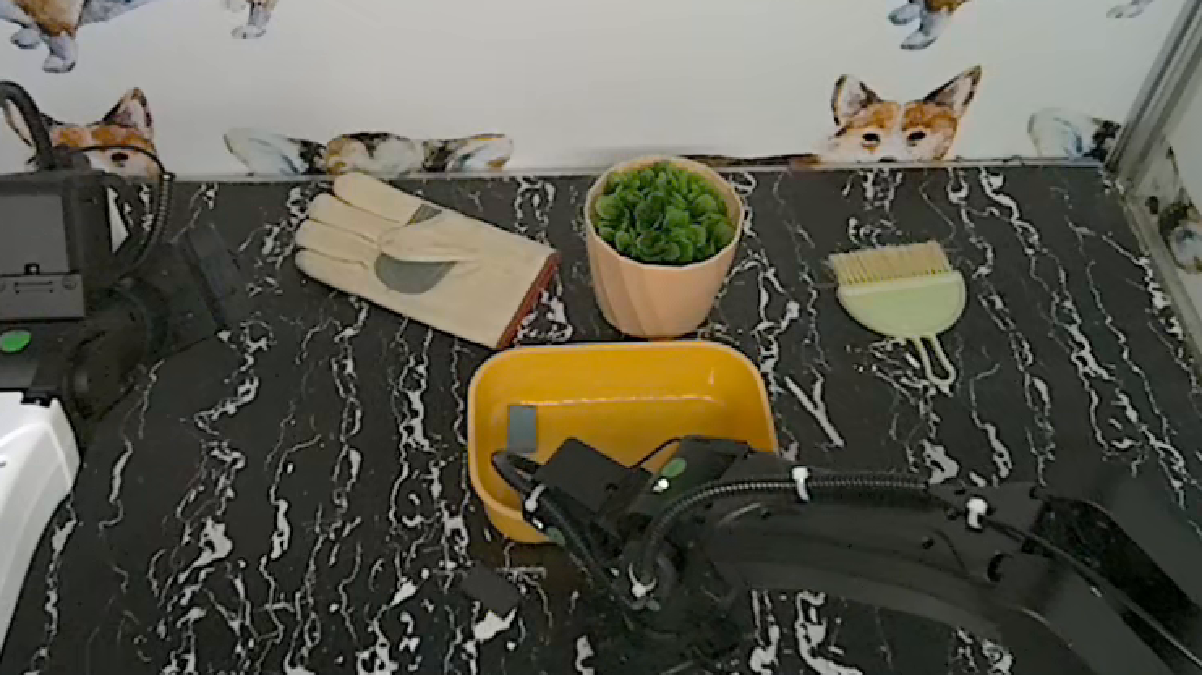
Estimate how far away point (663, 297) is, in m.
1.046
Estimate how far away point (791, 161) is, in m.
1.273
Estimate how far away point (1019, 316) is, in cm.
112.8
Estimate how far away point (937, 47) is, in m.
1.169
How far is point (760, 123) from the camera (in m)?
1.246
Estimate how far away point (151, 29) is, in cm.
113.7
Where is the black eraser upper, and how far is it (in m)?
(483, 581), 0.960 m
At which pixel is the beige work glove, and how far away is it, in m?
(368, 238), 1.174 m
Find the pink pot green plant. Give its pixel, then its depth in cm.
(663, 233), 104.3 cm
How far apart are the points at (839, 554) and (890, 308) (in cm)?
59.8
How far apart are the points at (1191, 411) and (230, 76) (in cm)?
93.0
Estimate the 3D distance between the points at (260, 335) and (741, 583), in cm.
60.7
